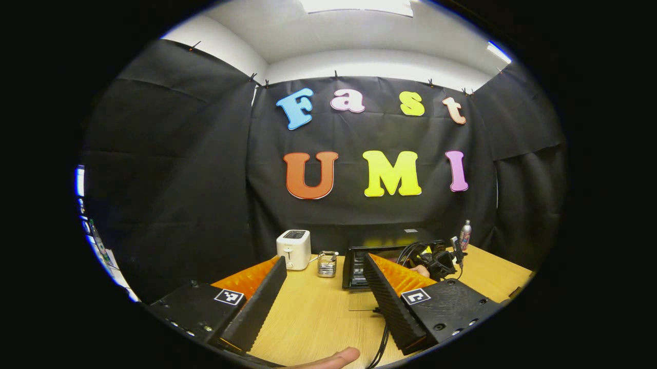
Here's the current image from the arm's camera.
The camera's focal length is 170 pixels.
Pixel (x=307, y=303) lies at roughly 14.2 in from the camera.
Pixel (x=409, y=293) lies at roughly 2.5 in from the camera.
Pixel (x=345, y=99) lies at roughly 36.5 in from the camera.
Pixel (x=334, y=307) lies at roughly 13.5 in from the camera.
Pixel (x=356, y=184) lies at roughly 35.0 in from the camera.
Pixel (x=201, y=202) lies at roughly 23.9 in from the camera.
